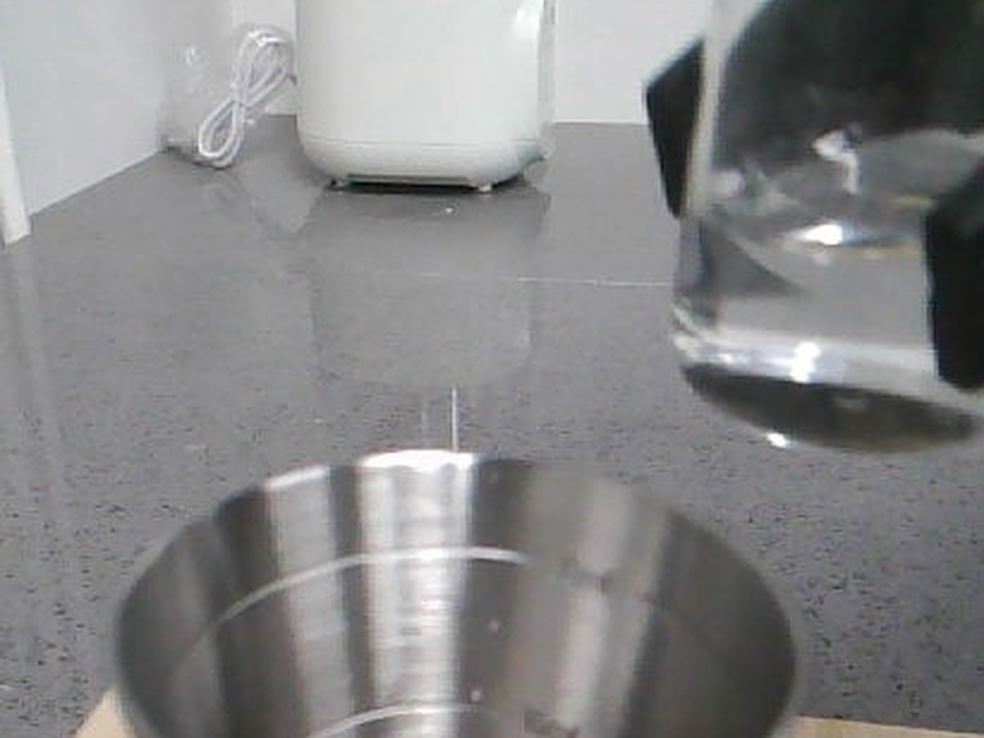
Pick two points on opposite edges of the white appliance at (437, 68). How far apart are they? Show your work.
Actual size ~ 20.4 cm
Edge pixels: (300, 68), (551, 68)
Apparent size = 551 - 300 = 251 px
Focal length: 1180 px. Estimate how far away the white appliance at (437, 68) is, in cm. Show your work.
Distance = focal length * actual size / apparent size = 1180 * 20.4 / 251 = 95.9 cm
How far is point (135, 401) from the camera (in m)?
0.577
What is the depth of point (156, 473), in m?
0.504
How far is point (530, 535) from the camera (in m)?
0.114
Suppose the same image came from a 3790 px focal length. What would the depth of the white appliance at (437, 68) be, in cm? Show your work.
Distance = focal length * actual size / apparent size = 3790 * 20.4 / 251 = 308.0 cm
